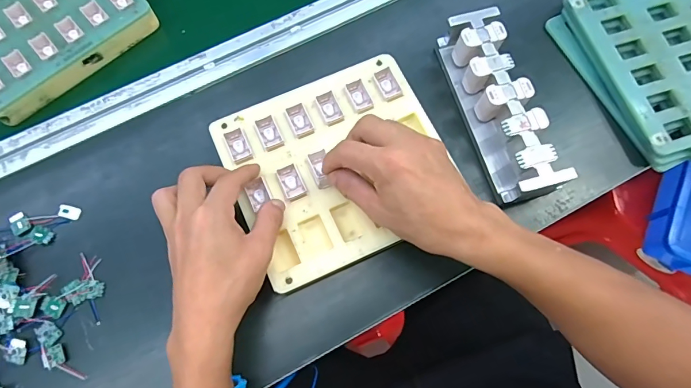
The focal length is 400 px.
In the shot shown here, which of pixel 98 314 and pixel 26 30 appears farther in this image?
pixel 26 30

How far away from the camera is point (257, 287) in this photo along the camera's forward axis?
30.0 cm

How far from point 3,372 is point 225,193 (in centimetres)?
25.6

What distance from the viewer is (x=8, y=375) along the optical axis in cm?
33.4

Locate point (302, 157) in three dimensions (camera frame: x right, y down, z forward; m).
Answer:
(-0.041, -0.035, 0.378)

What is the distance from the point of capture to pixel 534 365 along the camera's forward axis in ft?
1.507

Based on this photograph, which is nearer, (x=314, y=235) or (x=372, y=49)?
(x=314, y=235)

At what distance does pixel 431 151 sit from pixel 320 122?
127 mm

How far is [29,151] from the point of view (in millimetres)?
394

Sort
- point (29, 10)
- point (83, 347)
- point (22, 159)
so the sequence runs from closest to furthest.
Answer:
point (83, 347) < point (22, 159) < point (29, 10)

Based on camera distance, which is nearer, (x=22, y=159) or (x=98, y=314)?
(x=98, y=314)

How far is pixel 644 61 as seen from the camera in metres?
0.436

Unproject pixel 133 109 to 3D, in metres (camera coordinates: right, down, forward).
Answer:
(-0.224, -0.089, 0.414)

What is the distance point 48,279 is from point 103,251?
0.052 metres

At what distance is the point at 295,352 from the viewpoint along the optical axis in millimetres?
354

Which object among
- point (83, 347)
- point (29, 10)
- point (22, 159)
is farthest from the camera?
point (29, 10)

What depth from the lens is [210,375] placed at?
0.879ft

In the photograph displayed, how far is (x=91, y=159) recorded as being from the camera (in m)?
0.397

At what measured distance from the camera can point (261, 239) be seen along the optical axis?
30.9cm

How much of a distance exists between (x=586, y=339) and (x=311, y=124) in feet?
0.953

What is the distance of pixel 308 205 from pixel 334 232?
34 millimetres

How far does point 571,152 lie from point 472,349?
259 millimetres

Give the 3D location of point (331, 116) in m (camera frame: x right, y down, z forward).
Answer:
(-0.014, -0.077, 0.397)
